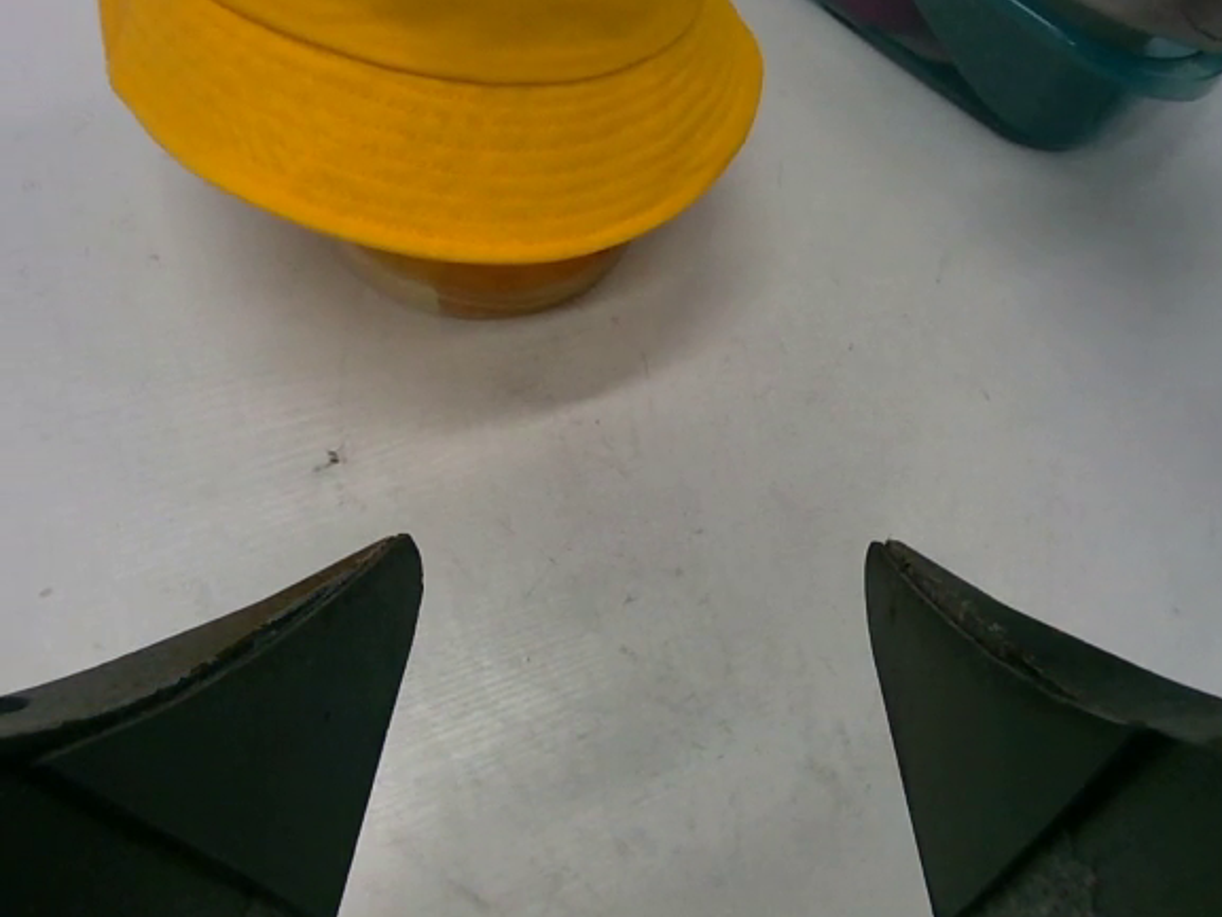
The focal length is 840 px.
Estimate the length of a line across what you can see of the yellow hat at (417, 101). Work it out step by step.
Physical span ≈ 21.3 cm
Endpoints: (128, 101), (757, 101)
Span in the image = 757 - 128 = 629 px
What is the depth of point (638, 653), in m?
0.327
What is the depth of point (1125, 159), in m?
0.509
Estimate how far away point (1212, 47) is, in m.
0.409
